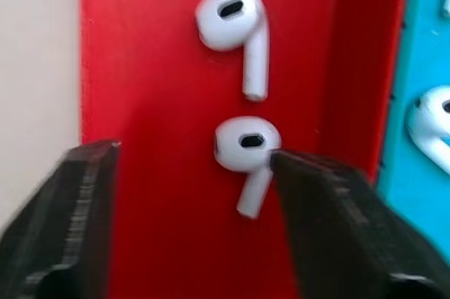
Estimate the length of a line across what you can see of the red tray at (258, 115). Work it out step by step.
Actual span ≈ 7.8 cm
Edges: (82, 115), (385, 115)
Span in the image = 385 − 82 = 303 px
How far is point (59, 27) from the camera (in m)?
0.122
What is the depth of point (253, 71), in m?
0.121
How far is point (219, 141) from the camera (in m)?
0.124
